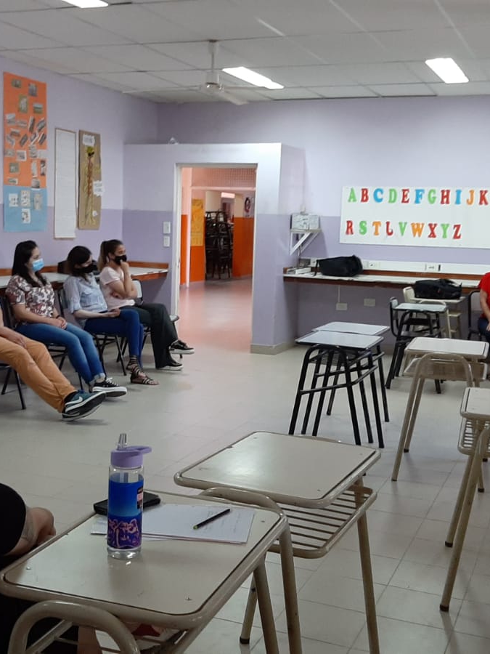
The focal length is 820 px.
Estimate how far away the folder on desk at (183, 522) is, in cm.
181.1
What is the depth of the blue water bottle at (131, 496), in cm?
167.2
